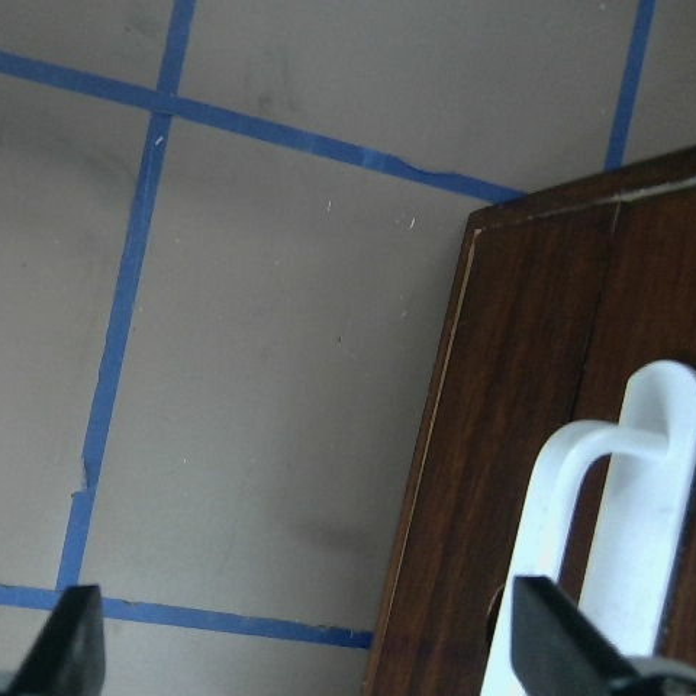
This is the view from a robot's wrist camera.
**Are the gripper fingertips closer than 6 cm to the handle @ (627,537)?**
No

